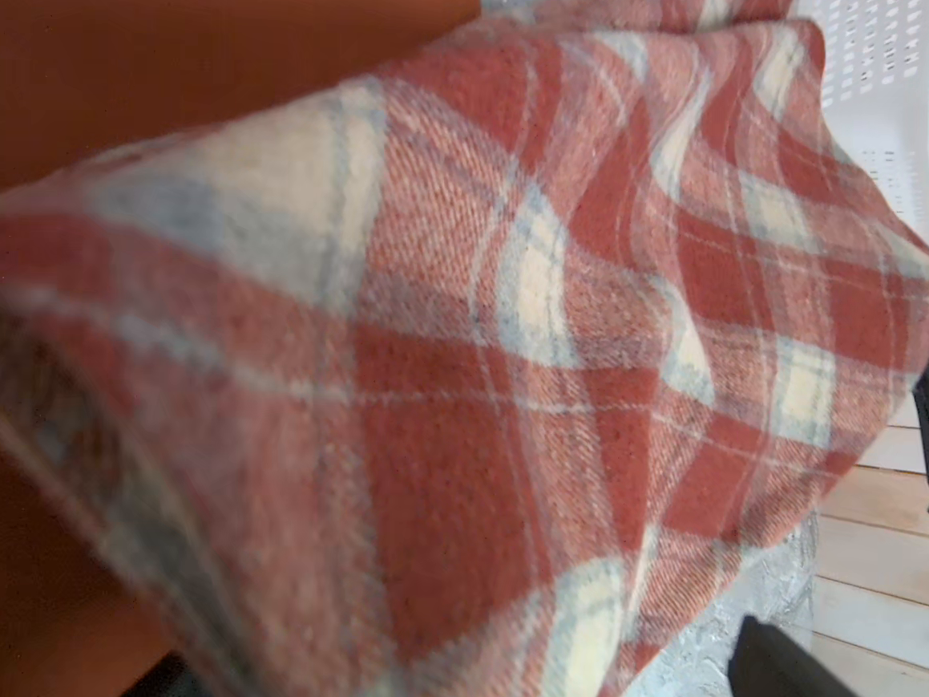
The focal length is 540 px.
Relative to the gripper, how far over to the left or right is the plaid cloth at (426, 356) in centimeters? Answer in JSON. Use signs: + is left.
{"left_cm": 1.1}
What's the distance to the plaid cloth from the camera position in centimeters? Answer in JSON.
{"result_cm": 10.7}
